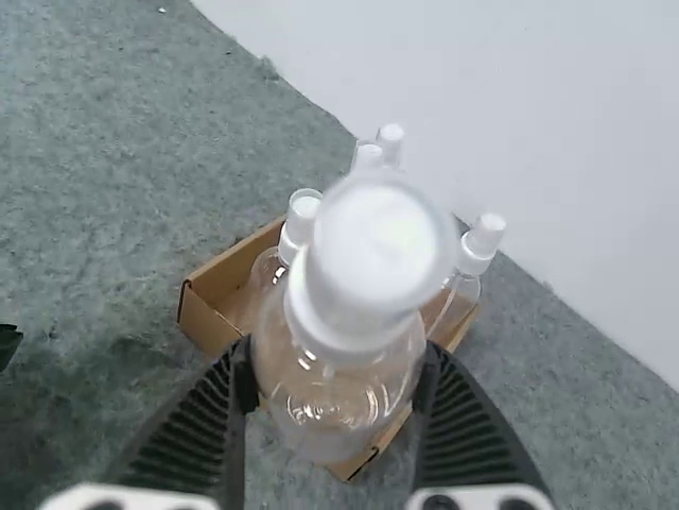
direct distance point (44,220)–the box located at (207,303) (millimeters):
133
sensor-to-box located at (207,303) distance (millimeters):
319
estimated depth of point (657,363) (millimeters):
444
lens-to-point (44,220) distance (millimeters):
335
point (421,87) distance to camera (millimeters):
478
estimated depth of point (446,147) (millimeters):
491
